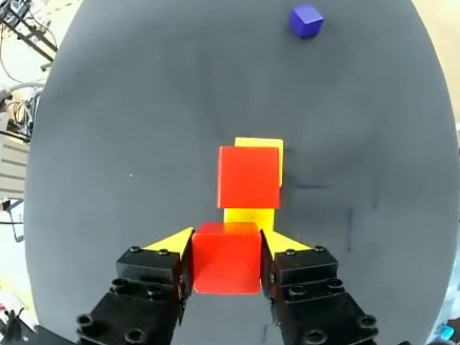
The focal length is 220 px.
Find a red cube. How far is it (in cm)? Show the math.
Location: (251, 178)
Endpoints: (218, 177), (279, 177)
Apparent size = 279 − 218 = 61 px
Real size ≈ 3.0 cm
Distance from the camera = focal length × real size ÷ apparent size = 220 × 3.0 ÷ 61 = 10.8 cm
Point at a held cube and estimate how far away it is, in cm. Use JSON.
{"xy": [225, 261], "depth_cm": 8.9}
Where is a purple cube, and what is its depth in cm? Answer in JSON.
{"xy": [306, 20], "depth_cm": 22.4}
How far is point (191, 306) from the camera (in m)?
0.197
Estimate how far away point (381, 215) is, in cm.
20.3
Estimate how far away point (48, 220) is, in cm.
22.5
